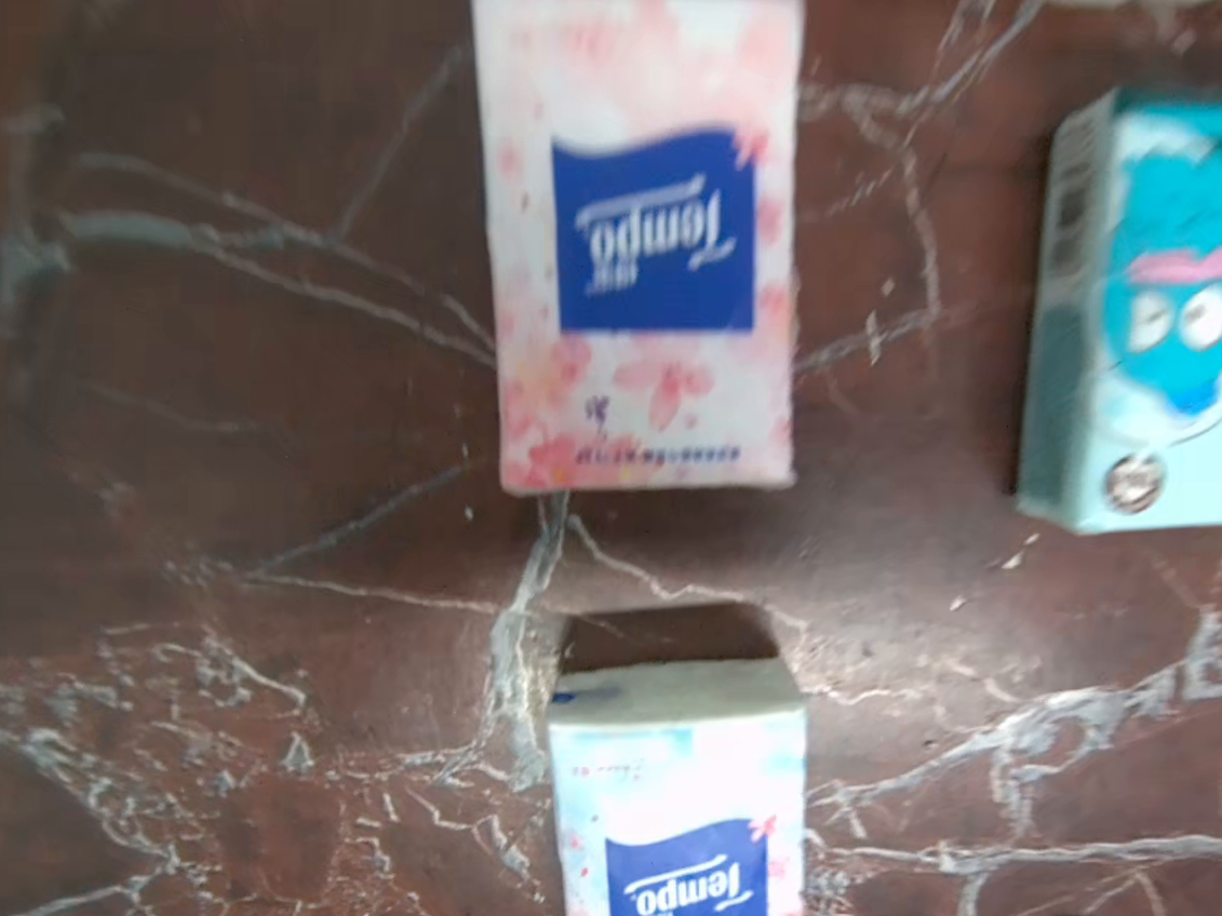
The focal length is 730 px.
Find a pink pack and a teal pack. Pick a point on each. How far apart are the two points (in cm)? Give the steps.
Pink pack: at (638, 85), depth ~ 11.3 cm
Teal pack: at (1207, 202), depth ~ 12.7 cm
Gap across the image ~ 9.9 cm
Depth gap = 12.7 - 11.3 = 1.4 cm
Distance = sqrt(gap across the image**2 + depth gap**2) = sqrt(9.9**2 + 1.4**2) = 10.0 cm
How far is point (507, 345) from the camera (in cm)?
12.3
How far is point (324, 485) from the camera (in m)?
0.151
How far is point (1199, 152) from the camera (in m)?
0.125
